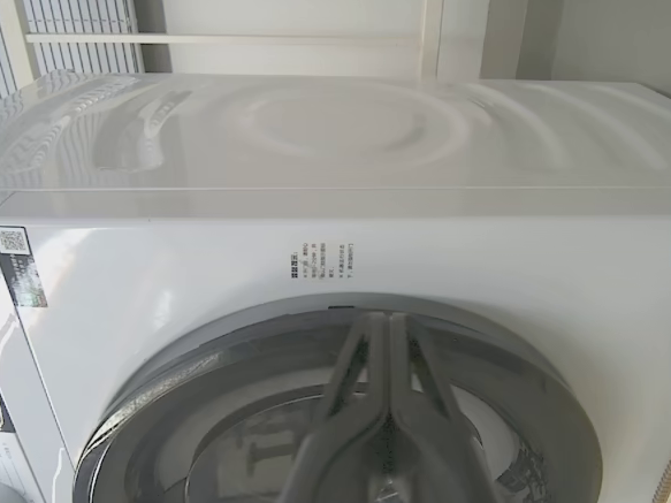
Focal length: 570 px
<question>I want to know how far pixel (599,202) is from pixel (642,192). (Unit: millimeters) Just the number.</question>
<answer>47</answer>
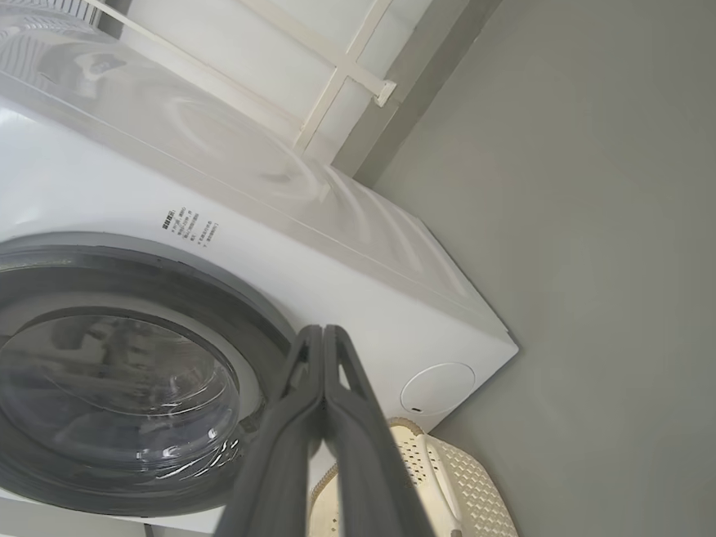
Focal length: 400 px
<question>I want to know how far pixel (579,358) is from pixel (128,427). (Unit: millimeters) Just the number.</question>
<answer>605</answer>
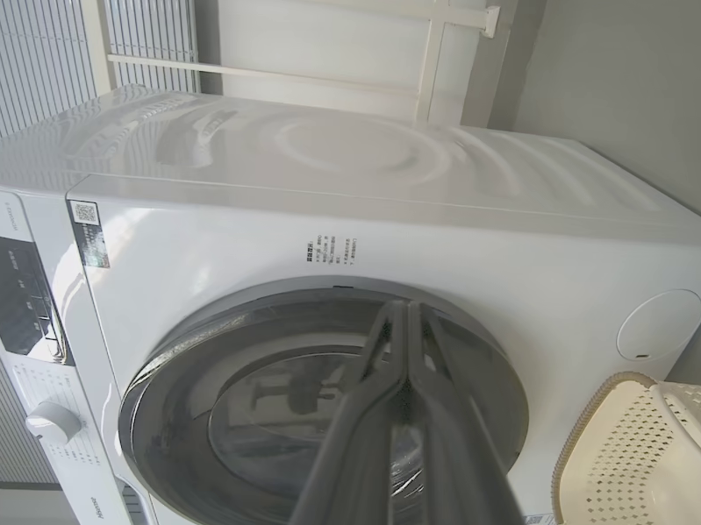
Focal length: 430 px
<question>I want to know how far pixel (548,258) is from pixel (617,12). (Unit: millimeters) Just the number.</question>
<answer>616</answer>
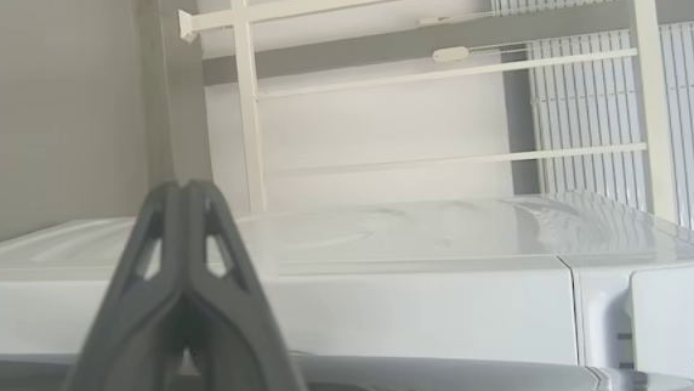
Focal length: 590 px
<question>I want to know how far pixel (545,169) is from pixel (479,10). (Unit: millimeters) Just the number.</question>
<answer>363</answer>
